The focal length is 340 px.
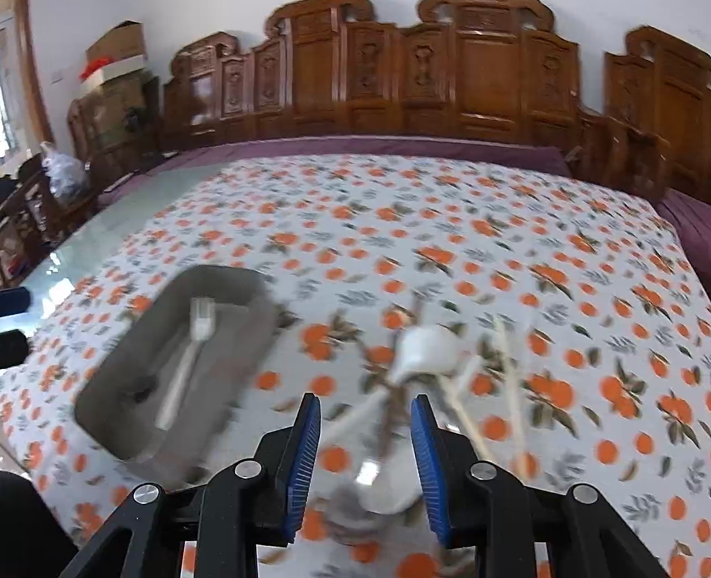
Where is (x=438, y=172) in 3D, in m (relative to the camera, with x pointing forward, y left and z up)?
(0.611, -0.154, 0.222)

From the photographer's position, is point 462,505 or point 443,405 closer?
point 462,505

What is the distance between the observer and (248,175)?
731 millimetres

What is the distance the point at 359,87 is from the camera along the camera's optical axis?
124.2cm

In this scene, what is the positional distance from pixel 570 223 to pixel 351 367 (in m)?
0.402

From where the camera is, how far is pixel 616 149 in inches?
21.22

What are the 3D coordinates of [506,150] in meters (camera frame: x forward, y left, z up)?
(1.034, -0.512, 0.487)

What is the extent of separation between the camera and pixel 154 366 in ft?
1.002

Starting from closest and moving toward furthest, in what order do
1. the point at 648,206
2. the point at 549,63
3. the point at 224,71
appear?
the point at 648,206 < the point at 549,63 < the point at 224,71

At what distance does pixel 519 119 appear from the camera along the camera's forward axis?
1052 mm

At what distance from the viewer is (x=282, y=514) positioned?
61 millimetres

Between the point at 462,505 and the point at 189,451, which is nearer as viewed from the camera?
the point at 462,505

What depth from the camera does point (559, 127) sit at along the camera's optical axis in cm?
99.6

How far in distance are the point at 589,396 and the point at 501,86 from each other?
1.214 m

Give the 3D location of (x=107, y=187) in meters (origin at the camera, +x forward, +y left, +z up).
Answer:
(1.447, 1.340, 0.583)

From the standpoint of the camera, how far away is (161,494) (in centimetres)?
5.9

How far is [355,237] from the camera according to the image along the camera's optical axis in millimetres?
449

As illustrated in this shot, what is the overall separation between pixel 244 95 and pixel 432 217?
4.786ft

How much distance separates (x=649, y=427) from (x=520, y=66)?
1.273 m

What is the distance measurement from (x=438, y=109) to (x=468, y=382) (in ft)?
3.974

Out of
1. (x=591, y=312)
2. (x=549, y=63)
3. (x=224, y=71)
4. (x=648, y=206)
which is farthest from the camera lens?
(x=224, y=71)

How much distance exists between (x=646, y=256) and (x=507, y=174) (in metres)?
0.312

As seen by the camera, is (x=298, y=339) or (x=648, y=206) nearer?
(x=298, y=339)
